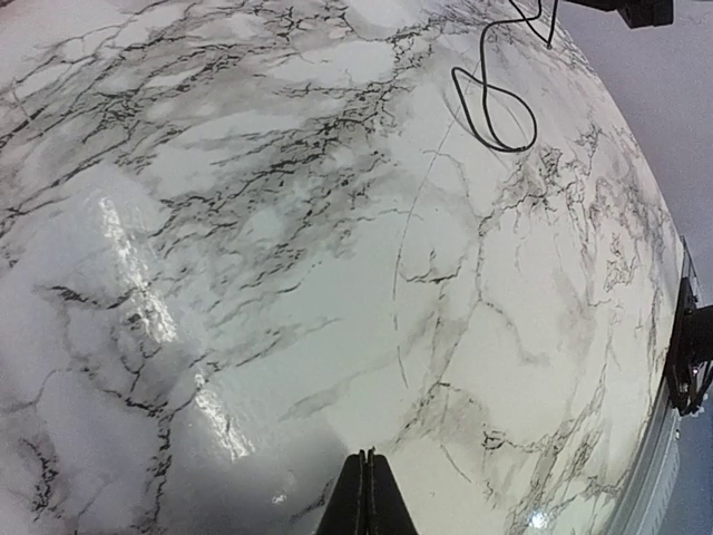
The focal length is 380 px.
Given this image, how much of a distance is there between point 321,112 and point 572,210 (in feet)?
0.569

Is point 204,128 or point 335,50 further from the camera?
point 335,50

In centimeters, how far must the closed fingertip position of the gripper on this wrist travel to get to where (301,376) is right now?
3.3

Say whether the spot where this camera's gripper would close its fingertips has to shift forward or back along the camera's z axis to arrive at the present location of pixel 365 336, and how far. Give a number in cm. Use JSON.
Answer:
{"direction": "forward", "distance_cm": 2.5}

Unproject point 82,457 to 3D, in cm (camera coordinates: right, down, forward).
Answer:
(-7.0, 4.6, 6.9)

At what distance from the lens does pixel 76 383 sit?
73 mm

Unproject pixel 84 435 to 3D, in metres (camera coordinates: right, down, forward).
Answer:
(-0.070, 0.040, 0.071)

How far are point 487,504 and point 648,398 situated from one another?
0.202 metres

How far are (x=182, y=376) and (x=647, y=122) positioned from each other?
1.999ft

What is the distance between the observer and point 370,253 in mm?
127

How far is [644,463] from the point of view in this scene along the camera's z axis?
20.5 centimetres

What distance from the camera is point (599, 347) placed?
19.4cm

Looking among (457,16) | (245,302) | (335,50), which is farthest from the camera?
(457,16)

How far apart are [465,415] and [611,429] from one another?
0.442 ft

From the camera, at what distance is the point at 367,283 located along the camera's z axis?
12.4 cm

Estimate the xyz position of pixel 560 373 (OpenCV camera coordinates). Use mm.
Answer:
(99, 50, 166)

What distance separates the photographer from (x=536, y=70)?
26.1cm

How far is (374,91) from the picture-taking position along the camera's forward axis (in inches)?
5.95

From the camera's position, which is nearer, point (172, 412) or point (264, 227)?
point (172, 412)

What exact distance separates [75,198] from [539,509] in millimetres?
216

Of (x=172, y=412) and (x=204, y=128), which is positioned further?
(x=204, y=128)

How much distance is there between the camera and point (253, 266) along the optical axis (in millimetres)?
106

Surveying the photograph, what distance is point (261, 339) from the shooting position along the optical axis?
0.101 metres

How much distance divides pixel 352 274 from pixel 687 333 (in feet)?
1.322

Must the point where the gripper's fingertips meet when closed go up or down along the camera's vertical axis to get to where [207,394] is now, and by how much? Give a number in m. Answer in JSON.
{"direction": "up", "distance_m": 0.022}

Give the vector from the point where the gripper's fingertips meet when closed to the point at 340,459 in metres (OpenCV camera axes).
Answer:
(-0.008, 0.002, 0.010)

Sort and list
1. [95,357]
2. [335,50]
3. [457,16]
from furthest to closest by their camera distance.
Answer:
1. [457,16]
2. [335,50]
3. [95,357]
